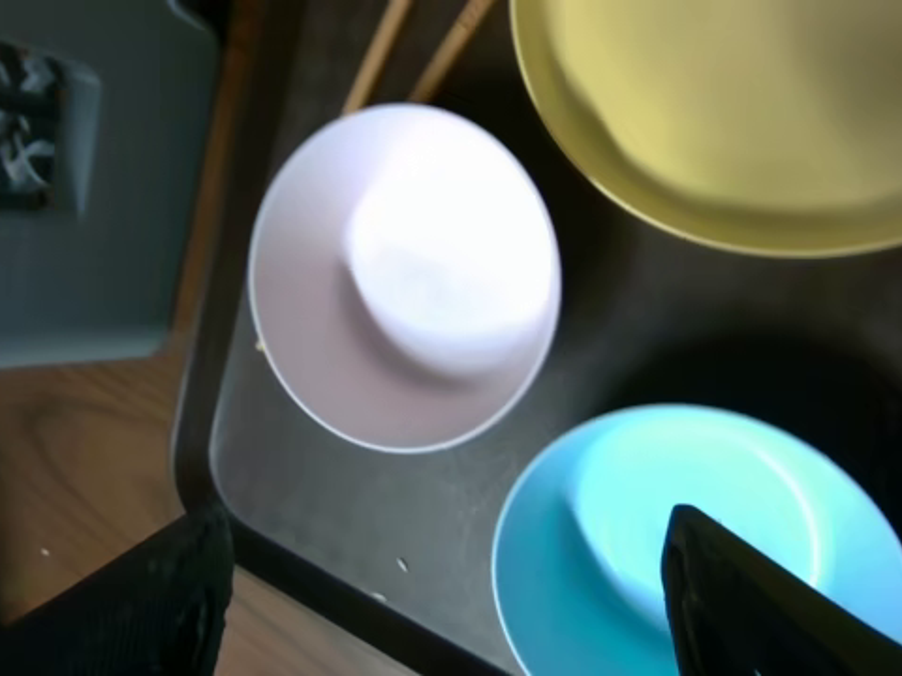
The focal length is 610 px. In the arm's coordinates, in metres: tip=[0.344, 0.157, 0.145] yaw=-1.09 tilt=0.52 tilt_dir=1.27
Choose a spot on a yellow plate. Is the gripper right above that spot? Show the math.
Yellow plate: pixel (769, 233)
Going straight down, the gripper lands at: (589, 399)
Offset right in the image ≈ 0.059 m
Offset up in the image ≈ 0.061 m
Image right, in the arm's axes = (cos(yaw), sin(yaw)) = (cos(-1.09), sin(-1.09)) = (0.462, -0.887)
Image up, in the arm's axes = (-sin(yaw), cos(yaw)) = (0.887, 0.462)
Move = offset right * image right + offset up * image up = 0.059 * (0.462, -0.887) + 0.061 * (0.887, 0.462) = (0.081, -0.024) m
Goal = tip + move = (0.344, 0.157) + (0.081, -0.024) = (0.425, 0.133) m
Distance to move = sqrt(0.081^2 + (-0.024)^2) = 0.084 m
Lined up (within 0.02 m)? 0.084 >= 0.02, so no
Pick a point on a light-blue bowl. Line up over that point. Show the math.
Light-blue bowl: pixel (577, 631)
Going straight down, the gripper lands at: (589, 399)
Offset right in the image ≈ 0.001 m
Offset up in the image ≈ -0.084 m
Image right, in the arm's axes = (cos(yaw), sin(yaw)) = (cos(-1.09), sin(-1.09)) = (0.462, -0.887)
Image up, in the arm's axes = (-sin(yaw), cos(yaw)) = (0.887, 0.462)
Move = offset right * image right + offset up * image up = 0.001 * (0.462, -0.887) + (-0.084) * (0.887, 0.462) = (-0.074, -0.040) m
Goal = tip + move = (0.344, 0.157) + (-0.074, -0.040) = (0.270, 0.117) m
Distance to move = sqrt((-0.074)^2 + (-0.040)^2) = 0.084 m
Lined up already (within 0.02 m)? 0.084 >= 0.02, so no
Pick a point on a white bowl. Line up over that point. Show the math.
White bowl: pixel (404, 278)
Going straight down, the gripper lands at: (589, 399)
Offset right in the image ≈ -0.077 m
Offset up in the image ≈ 0.046 m
Image right, in the arm's axes = (cos(yaw), sin(yaw)) = (cos(-1.09), sin(-1.09)) = (0.462, -0.887)
Image up, in the arm's axes = (-sin(yaw), cos(yaw)) = (0.887, 0.462)
Move = offset right * image right + offset up * image up = -0.077 * (0.462, -0.887) + 0.046 * (0.887, 0.462) = (0.005, 0.090) m
Goal = tip + move = (0.344, 0.157) + (0.005, 0.090) = (0.349, 0.247) m
Distance to move = sqrt(0.005^2 + 0.090^2) = 0.090 m
Lined up already (within 0.02 m)? 0.090 >= 0.02, so no
